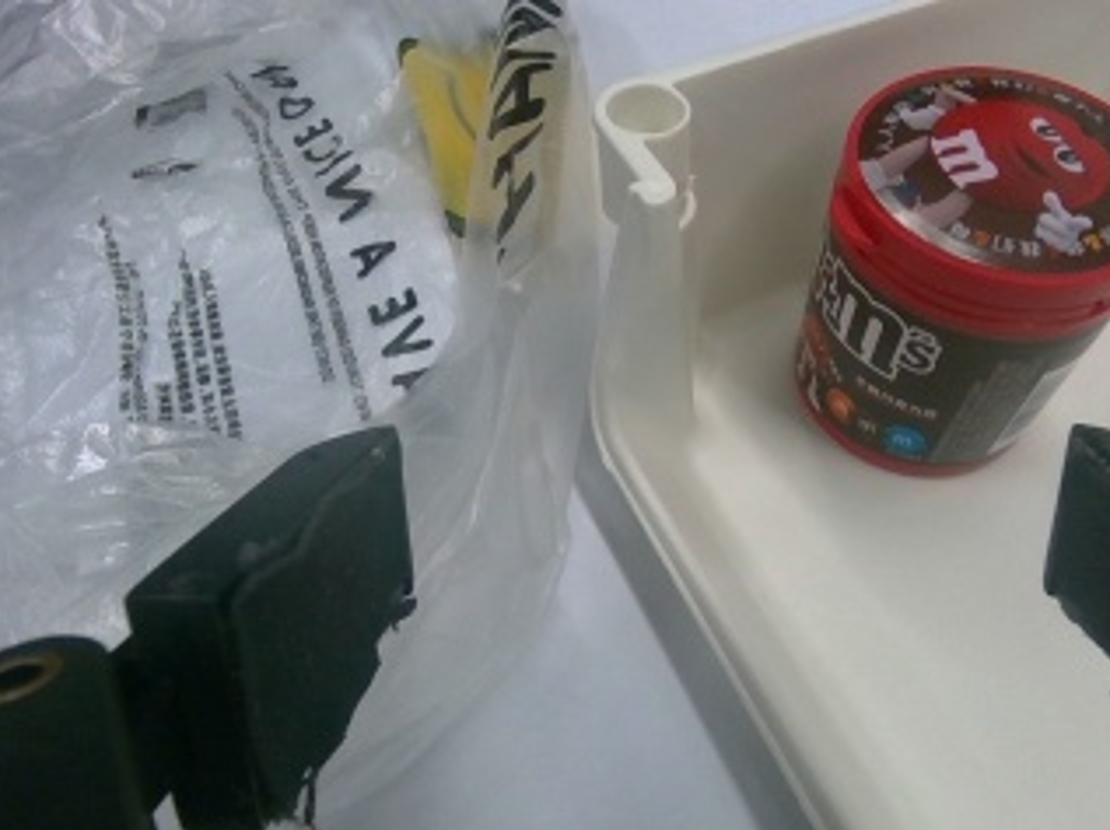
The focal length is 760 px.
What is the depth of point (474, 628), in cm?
15.6
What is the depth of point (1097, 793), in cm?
15.7
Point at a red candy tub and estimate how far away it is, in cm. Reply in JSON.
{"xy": [982, 267], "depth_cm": 13.6}
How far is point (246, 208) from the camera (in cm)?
23.7
